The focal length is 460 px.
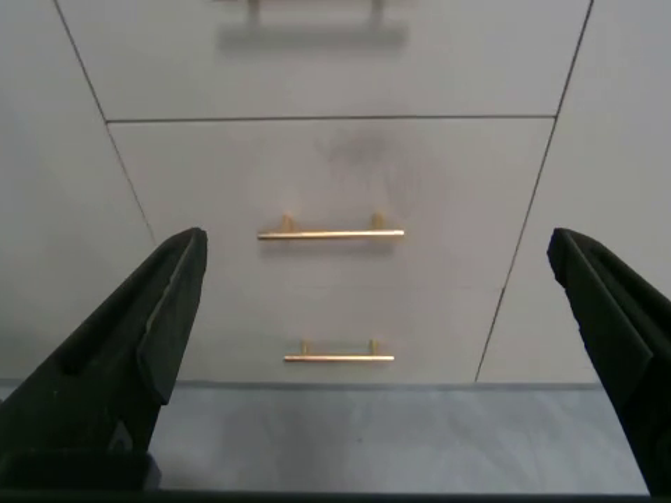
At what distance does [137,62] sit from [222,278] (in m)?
0.264

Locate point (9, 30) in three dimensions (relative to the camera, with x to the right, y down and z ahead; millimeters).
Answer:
(-253, -172, 353)

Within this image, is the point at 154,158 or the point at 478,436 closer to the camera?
the point at 154,158

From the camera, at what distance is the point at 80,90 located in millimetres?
386

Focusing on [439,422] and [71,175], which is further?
[439,422]

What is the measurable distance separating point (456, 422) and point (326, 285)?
0.377m

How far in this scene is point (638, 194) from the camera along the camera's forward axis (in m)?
0.451

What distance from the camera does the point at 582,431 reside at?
73.4cm

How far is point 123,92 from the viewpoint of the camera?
1.269 ft

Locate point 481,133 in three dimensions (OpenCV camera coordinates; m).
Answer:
(0.132, -0.107, 0.405)

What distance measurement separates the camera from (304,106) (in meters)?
0.392

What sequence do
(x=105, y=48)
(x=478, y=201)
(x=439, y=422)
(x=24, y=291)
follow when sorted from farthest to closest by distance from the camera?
(x=439, y=422)
(x=24, y=291)
(x=478, y=201)
(x=105, y=48)

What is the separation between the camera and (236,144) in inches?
16.53

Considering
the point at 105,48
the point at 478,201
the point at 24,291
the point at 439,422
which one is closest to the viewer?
the point at 105,48

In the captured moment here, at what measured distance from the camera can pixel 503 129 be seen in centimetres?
40.2

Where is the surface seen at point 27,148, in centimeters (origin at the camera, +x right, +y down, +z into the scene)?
(-28.9, -9.7, 42.8)

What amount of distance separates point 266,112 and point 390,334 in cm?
35.6

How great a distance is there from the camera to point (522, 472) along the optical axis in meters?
0.689

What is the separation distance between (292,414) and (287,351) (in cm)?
17.0

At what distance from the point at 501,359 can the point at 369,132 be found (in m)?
0.434

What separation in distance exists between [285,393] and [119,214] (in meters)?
0.456

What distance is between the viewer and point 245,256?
525 mm
